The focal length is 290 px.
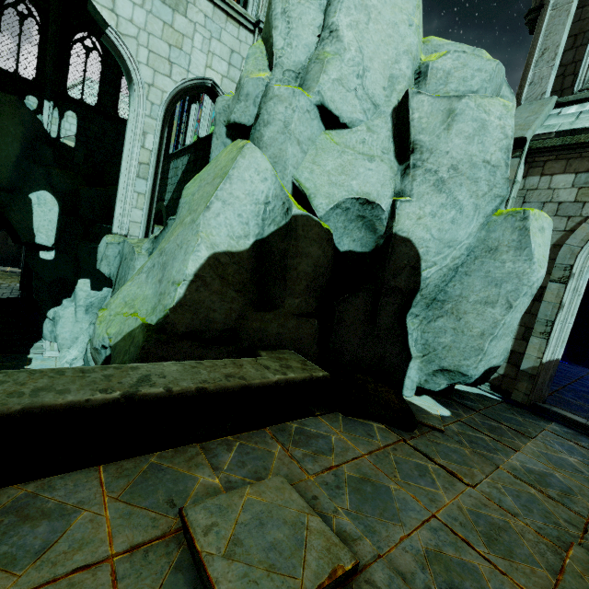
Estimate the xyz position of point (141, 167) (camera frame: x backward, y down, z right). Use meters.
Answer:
(-8.37, -3.62, -4.35)

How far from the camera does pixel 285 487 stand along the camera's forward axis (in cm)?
288

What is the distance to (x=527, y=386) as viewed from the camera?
6910 mm

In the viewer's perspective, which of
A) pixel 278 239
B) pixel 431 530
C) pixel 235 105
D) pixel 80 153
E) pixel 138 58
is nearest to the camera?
pixel 431 530

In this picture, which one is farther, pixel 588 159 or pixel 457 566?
pixel 588 159

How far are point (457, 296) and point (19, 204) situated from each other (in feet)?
72.2

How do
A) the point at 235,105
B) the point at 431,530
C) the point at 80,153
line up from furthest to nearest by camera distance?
1. the point at 80,153
2. the point at 235,105
3. the point at 431,530

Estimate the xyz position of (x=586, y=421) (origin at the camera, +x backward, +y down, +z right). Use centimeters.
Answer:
(-628, 272, 623)

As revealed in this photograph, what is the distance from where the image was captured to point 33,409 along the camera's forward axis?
7.41 ft

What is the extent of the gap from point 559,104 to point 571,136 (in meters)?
1.53

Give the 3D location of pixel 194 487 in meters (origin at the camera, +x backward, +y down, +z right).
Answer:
(-2.71, 1.78, -0.92)

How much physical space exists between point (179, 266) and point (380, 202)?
11.7ft

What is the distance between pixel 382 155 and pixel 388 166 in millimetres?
226

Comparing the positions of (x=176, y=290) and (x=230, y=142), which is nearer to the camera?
(x=176, y=290)

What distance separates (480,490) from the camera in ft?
11.8

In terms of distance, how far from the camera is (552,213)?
691 cm

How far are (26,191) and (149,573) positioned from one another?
2159cm

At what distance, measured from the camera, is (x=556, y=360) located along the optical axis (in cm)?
674

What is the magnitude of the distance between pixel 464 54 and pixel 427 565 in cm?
767

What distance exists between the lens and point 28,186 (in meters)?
16.5

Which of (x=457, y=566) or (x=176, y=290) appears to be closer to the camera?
(x=457, y=566)

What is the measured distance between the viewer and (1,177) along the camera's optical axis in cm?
1557

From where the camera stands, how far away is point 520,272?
16.6 feet
